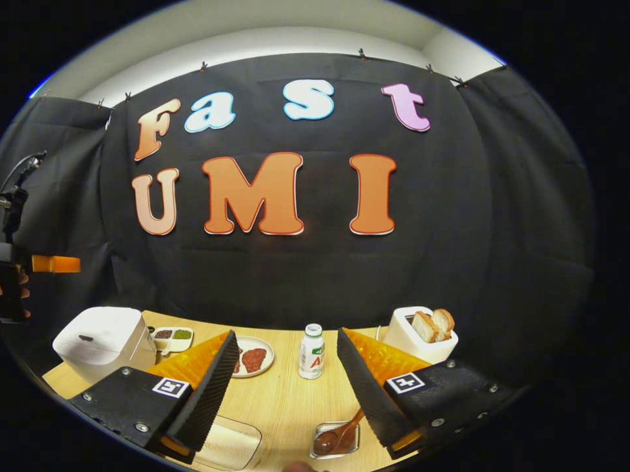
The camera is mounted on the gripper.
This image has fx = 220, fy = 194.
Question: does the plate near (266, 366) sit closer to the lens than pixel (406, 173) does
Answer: yes

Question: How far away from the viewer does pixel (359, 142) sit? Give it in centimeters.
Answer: 67.2

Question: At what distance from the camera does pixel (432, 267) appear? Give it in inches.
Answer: 28.3

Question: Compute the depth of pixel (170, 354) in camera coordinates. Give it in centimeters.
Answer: 45.3

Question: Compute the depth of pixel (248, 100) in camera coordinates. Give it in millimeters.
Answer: 643

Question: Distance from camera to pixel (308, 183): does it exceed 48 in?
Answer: no

